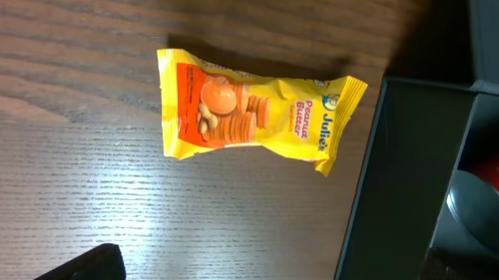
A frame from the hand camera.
lateral/vertical alignment correction for the packet at (251, 113)
(in millimetres) Format: JSON Positive means right and up. Answer: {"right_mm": -9, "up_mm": 8}
Along the approach axis only, how far from the fingertips to the packet at (251, 113)? (in millimetres) Format: JSON Answer: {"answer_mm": 105}
